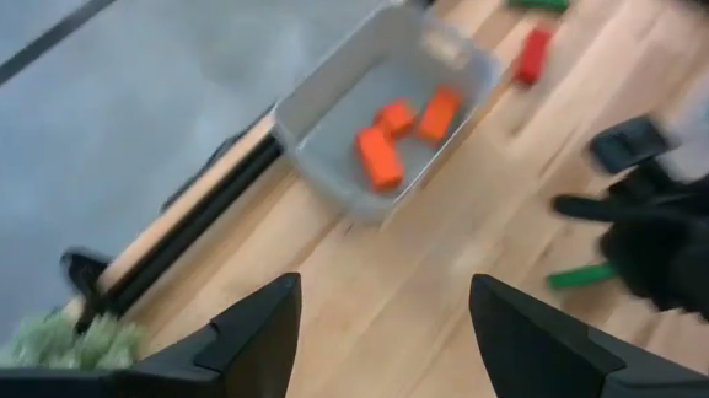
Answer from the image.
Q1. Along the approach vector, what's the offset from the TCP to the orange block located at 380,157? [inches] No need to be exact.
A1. 12in

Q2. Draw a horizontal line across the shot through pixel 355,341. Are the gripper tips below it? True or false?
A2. False

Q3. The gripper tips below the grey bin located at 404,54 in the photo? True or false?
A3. True

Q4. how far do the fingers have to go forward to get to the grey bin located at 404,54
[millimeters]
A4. 387mm

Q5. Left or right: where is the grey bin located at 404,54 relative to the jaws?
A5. Right

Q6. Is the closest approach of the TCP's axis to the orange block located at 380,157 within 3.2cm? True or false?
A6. True

